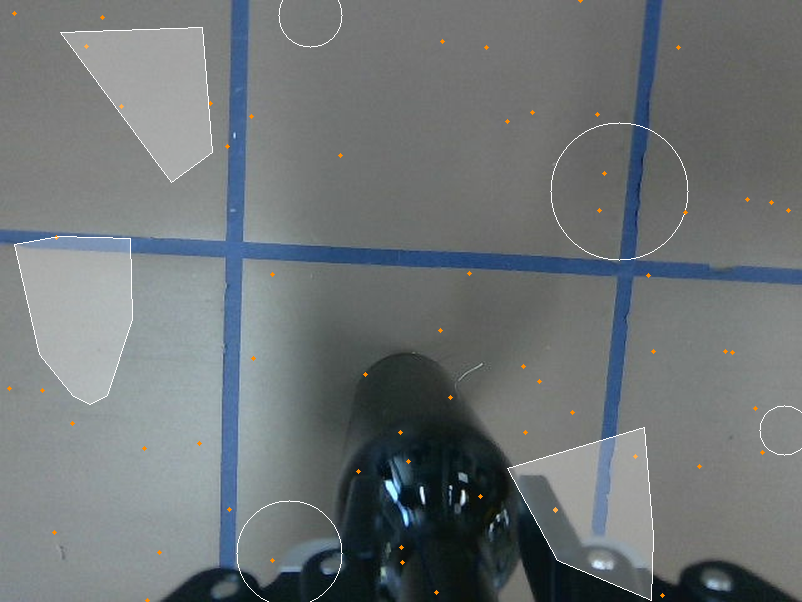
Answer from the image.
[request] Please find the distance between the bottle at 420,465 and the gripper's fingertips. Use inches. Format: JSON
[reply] {"result_in": 1.4}
